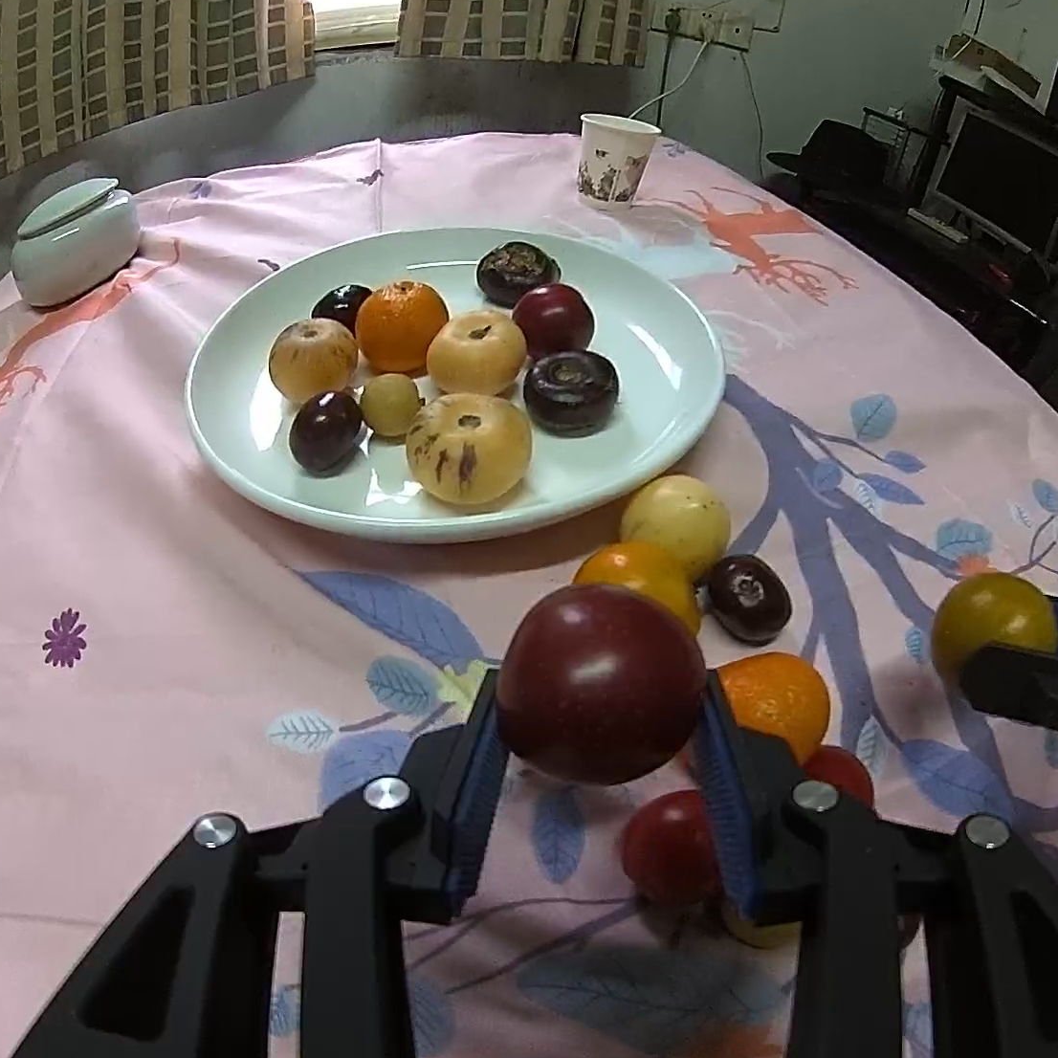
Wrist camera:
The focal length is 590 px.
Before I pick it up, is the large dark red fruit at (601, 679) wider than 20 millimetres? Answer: Yes.
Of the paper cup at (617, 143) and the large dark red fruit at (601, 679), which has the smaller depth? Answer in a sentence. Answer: Depth-wise, of the paper cup at (617, 143) and the large dark red fruit at (601, 679), the nearer is the large dark red fruit.
